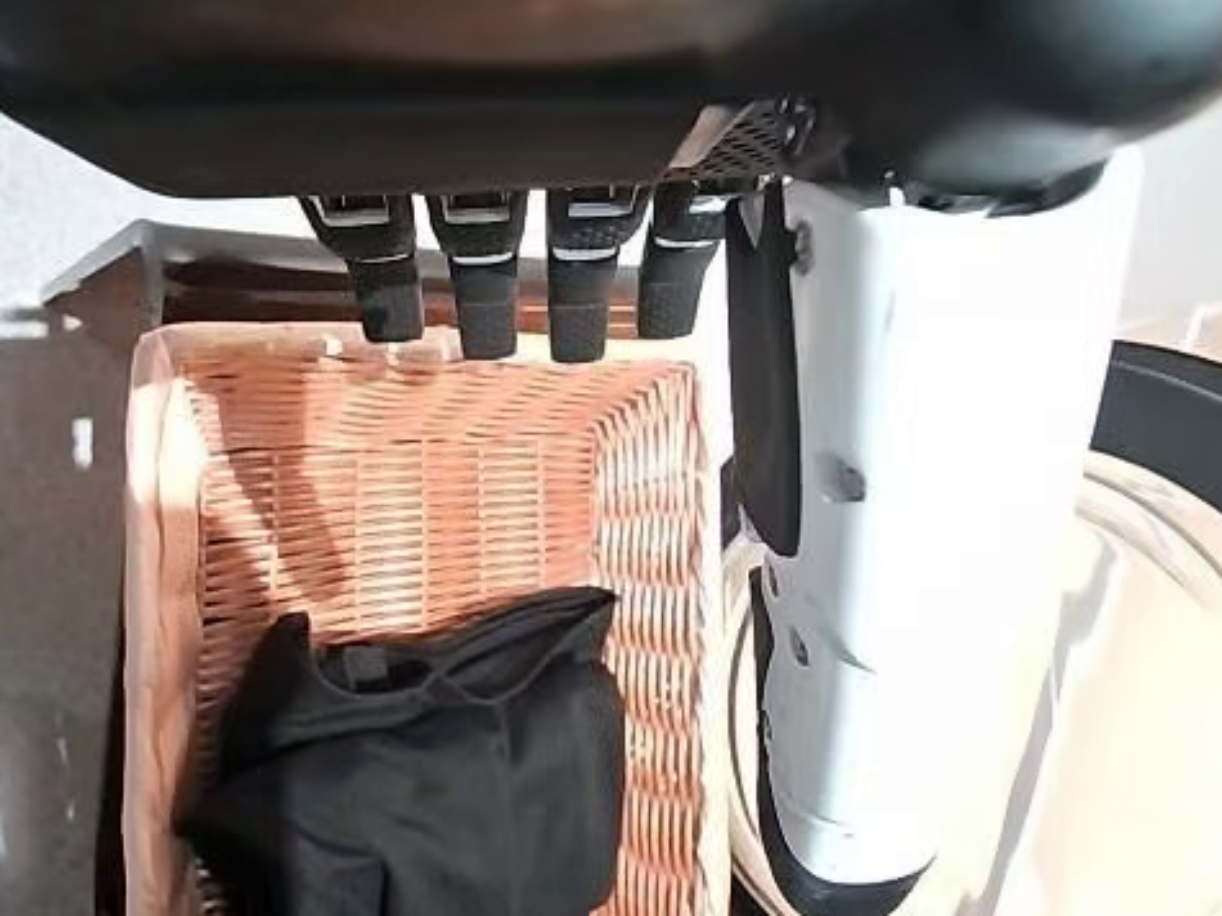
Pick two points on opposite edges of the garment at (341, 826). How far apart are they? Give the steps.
Real size ≈ 17.5 cm
Edge pixels: (187, 843), (620, 798)
Apparent size = sqrt((620 - 187)^2 + (843 - 798)^2) = 435 px
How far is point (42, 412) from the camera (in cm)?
59.2
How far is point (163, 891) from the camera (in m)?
0.257
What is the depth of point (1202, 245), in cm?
86.3
